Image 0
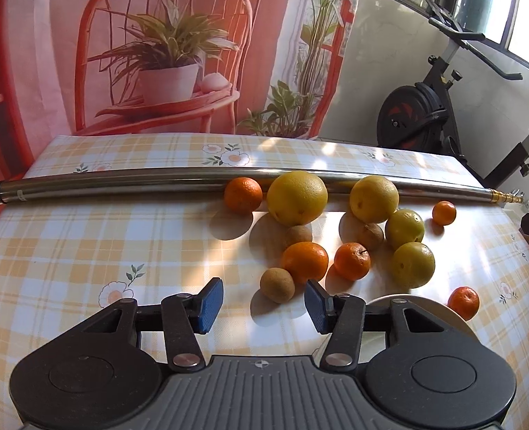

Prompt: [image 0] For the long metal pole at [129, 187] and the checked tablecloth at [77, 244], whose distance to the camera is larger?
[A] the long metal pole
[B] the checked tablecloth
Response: A

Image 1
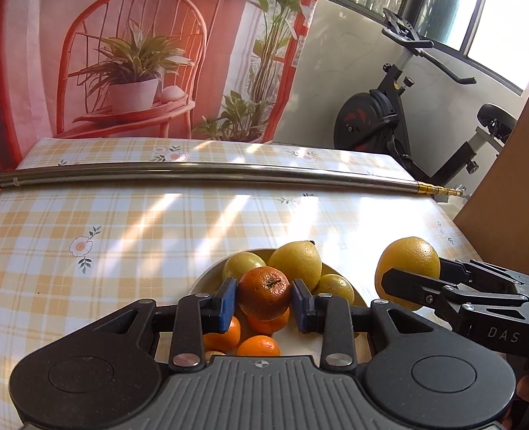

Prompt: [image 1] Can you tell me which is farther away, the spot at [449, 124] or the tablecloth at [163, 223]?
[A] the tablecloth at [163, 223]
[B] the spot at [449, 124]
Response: B

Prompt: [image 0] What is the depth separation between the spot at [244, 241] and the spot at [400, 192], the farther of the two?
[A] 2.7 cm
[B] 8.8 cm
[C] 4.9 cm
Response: B

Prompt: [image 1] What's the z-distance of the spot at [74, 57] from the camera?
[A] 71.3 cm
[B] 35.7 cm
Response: B

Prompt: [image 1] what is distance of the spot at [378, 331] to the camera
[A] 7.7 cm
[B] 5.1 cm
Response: A

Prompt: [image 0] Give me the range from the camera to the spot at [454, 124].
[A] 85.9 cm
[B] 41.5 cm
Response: A

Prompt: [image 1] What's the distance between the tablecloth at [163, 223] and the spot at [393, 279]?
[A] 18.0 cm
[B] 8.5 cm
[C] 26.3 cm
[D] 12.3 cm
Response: C

